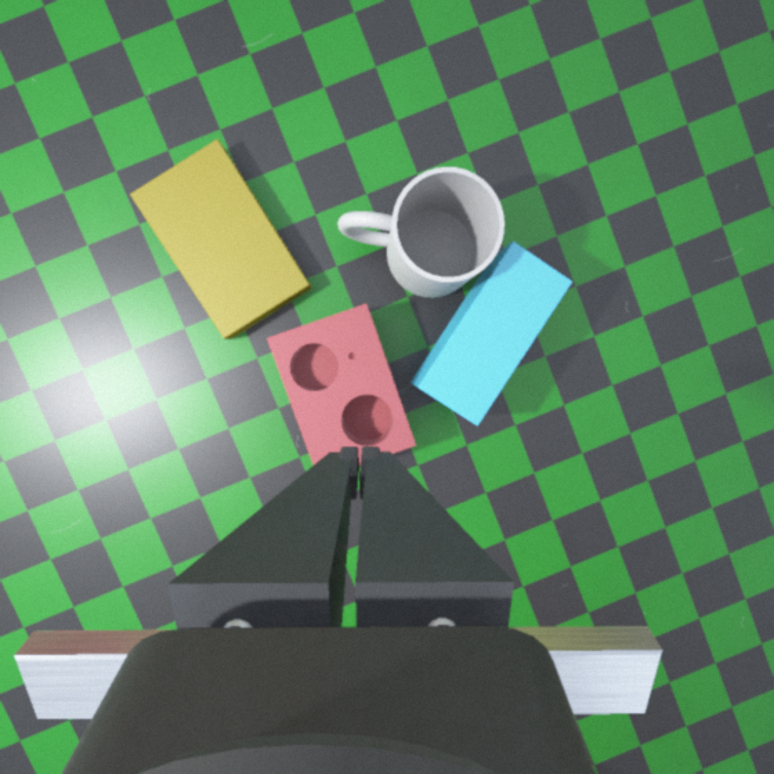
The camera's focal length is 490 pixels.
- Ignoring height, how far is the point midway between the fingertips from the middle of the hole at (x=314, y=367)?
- approximately 44 mm
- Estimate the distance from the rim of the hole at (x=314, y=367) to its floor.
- approximately 17 mm
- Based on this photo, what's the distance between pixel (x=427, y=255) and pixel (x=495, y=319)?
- approximately 89 mm
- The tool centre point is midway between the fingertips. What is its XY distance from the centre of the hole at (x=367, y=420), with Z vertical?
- approximately 13 mm
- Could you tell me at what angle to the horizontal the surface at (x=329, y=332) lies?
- approximately 0 degrees
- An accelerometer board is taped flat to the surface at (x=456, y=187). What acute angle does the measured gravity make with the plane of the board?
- approximately 0 degrees
